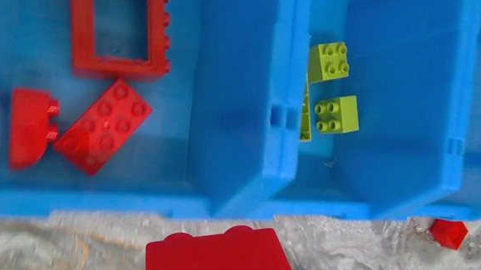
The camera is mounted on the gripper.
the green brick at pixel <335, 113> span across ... 1.4 in
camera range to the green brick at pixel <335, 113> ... 11.6 in
